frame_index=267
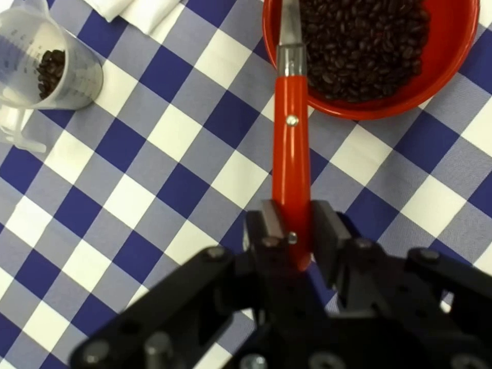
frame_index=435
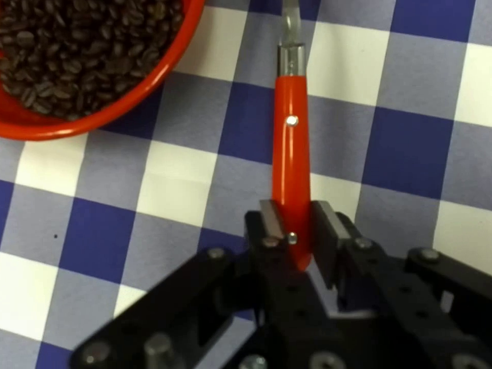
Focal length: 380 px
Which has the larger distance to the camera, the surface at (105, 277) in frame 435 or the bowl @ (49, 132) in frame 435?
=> the surface at (105, 277) in frame 435
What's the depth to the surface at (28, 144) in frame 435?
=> 226 millimetres
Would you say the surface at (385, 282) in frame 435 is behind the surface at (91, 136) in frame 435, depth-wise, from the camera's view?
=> no
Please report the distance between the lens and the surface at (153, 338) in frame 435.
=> 84 millimetres
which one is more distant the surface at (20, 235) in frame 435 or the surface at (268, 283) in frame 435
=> the surface at (20, 235) in frame 435
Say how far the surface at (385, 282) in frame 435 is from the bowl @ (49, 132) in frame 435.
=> 151 millimetres
